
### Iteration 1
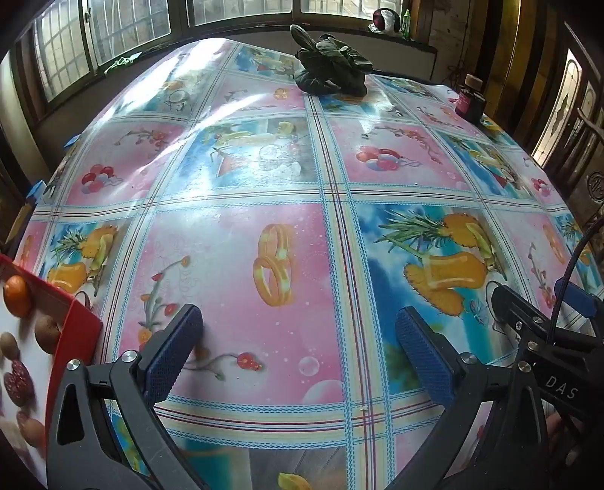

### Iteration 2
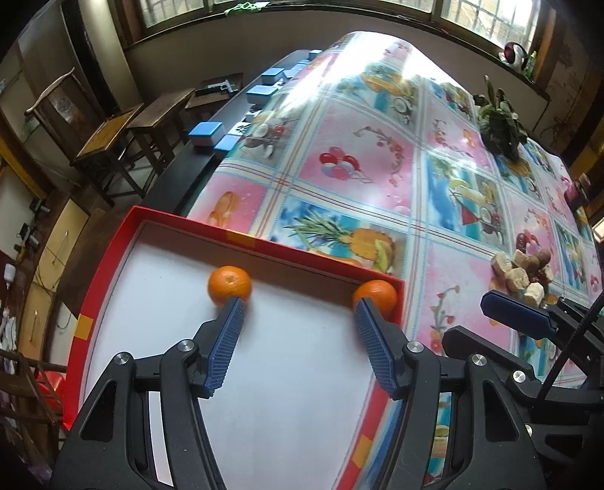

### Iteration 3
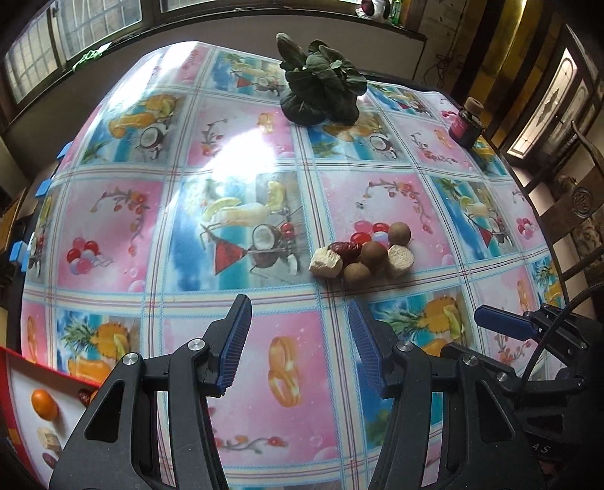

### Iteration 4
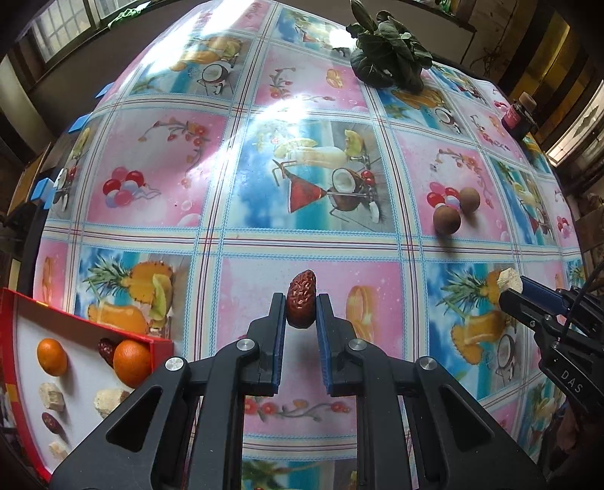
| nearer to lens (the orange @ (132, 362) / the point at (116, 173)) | The orange @ (132, 362). |
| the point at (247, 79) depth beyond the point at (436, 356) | 8 centimetres. |
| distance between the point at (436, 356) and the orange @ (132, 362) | 20 centimetres. |
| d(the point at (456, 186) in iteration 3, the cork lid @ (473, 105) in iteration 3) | 17 centimetres. |
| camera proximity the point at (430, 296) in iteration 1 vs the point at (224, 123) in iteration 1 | The point at (430, 296) in iteration 1. |
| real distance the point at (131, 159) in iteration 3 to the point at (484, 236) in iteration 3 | 44 centimetres. |
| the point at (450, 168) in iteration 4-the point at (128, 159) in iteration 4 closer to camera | The point at (128, 159) in iteration 4. |
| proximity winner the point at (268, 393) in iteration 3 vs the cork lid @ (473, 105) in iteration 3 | The point at (268, 393) in iteration 3. |
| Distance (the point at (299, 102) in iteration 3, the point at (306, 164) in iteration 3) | 11 centimetres. |
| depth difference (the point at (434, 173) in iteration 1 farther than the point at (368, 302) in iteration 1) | 7 centimetres. |
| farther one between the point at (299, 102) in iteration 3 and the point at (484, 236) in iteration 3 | The point at (299, 102) in iteration 3. |
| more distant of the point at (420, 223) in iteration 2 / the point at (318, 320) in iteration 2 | The point at (420, 223) in iteration 2. |
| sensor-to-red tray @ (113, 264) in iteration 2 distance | 18 centimetres. |
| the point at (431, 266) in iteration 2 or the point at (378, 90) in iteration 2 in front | The point at (431, 266) in iteration 2. |
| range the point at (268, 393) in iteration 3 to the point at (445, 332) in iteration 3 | 16 centimetres. |
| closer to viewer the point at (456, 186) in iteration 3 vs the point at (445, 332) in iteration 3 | The point at (445, 332) in iteration 3. |
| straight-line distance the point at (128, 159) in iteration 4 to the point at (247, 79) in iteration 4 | 16 centimetres. |
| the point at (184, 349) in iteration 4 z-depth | 13 centimetres. |
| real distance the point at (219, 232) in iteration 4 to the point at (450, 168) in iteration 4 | 23 centimetres. |
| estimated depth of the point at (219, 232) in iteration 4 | 16 centimetres. |
